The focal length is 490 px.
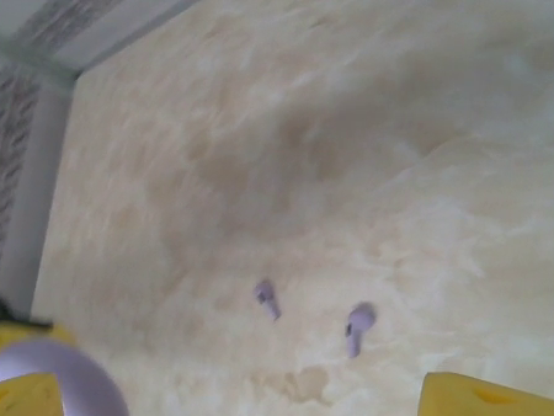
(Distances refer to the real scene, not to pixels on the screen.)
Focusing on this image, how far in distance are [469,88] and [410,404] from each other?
0.210m

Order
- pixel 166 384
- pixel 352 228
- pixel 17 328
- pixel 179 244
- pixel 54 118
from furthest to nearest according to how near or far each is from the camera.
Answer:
pixel 54 118 → pixel 179 244 → pixel 166 384 → pixel 352 228 → pixel 17 328

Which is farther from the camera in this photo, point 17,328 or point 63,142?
point 63,142

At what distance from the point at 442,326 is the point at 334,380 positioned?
0.087m

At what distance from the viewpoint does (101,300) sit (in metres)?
0.570

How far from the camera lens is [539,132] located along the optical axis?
0.299 meters

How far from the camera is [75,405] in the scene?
12.9 cm

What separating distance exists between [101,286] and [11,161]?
0.339 meters

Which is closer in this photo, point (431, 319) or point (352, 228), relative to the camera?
point (431, 319)

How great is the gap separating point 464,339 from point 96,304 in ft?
1.434

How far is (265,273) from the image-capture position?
411mm

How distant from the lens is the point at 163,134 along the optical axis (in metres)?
0.572

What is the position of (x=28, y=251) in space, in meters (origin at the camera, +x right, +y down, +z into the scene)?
(-0.412, 0.073, 0.770)

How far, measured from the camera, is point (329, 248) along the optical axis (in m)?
0.376

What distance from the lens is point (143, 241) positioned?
54.3cm

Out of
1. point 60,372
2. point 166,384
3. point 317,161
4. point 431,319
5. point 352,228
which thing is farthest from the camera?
point 166,384

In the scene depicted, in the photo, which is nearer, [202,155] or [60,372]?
[60,372]

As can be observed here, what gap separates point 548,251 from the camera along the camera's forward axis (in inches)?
11.02

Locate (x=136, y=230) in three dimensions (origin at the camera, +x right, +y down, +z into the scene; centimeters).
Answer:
(-16.6, 2.7, 55.9)

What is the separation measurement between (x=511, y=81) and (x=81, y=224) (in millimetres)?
546

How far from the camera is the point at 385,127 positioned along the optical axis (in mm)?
371

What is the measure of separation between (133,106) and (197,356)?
0.360m

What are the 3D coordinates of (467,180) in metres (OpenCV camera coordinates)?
(0.121, -0.018, 0.320)
